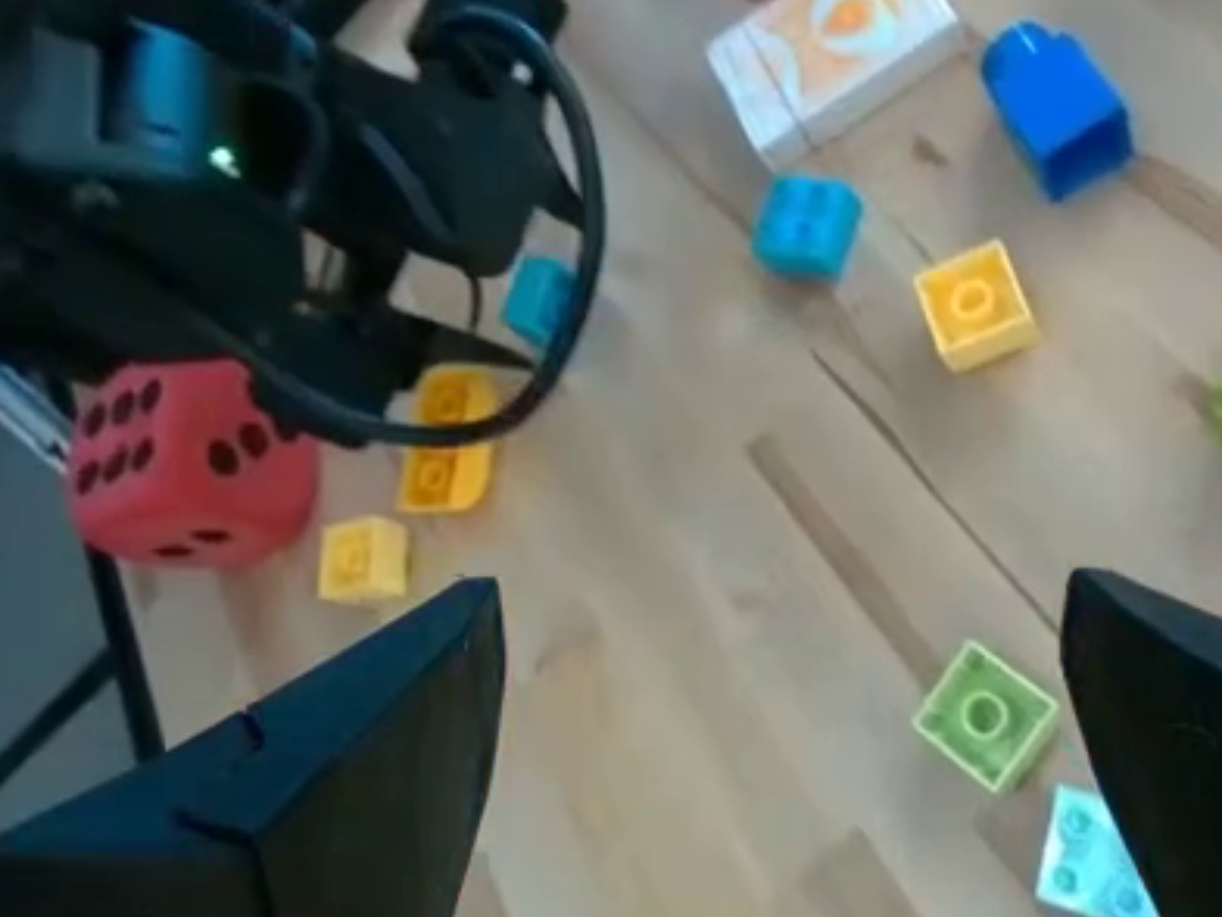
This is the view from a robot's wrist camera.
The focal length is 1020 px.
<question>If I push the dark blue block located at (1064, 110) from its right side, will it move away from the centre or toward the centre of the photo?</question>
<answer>toward the centre</answer>
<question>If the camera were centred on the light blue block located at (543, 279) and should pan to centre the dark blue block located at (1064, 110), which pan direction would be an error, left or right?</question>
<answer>left</answer>
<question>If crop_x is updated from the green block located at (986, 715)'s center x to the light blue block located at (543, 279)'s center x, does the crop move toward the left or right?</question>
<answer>left</answer>
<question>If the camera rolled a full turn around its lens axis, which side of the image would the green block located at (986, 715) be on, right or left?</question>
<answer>right</answer>
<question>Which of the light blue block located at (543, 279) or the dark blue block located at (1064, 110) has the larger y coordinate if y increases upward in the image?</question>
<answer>the dark blue block</answer>
